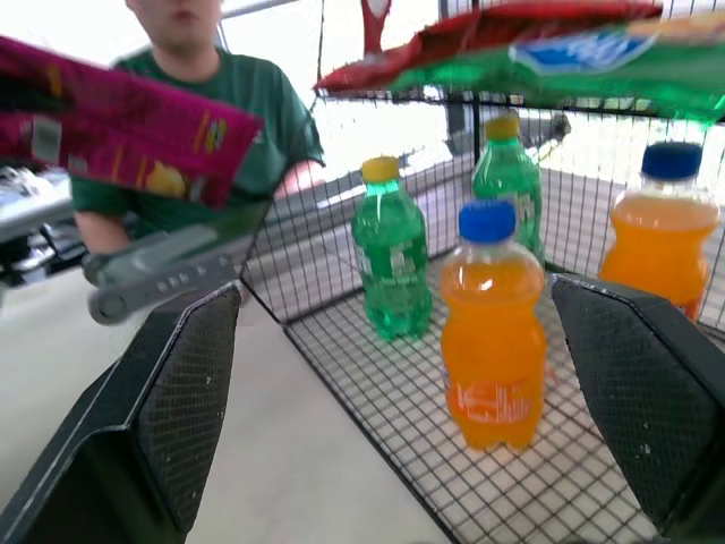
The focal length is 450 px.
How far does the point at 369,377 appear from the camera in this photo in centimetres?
36.7

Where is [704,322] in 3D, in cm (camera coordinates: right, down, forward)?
(27.2, 3.9, 34.6)

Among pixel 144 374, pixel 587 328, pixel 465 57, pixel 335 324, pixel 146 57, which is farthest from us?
pixel 146 57

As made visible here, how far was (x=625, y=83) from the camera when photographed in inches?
5.82

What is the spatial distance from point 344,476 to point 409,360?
0.119 meters

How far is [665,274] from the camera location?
27.2cm

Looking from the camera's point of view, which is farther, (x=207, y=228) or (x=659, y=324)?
(x=207, y=228)

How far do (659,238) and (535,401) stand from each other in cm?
12.2

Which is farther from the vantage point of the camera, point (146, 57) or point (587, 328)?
point (146, 57)

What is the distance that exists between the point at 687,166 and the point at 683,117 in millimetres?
160

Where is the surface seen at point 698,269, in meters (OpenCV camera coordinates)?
(0.218, -0.002, 0.282)

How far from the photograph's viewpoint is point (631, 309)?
7.4 centimetres

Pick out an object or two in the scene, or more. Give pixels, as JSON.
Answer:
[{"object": "green shirt", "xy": [246, 104]}]

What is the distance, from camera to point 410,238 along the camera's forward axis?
1.159ft

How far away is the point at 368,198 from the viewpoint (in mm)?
354

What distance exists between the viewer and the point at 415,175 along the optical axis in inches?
23.68

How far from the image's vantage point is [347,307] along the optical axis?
0.464 meters

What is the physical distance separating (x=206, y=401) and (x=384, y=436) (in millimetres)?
254
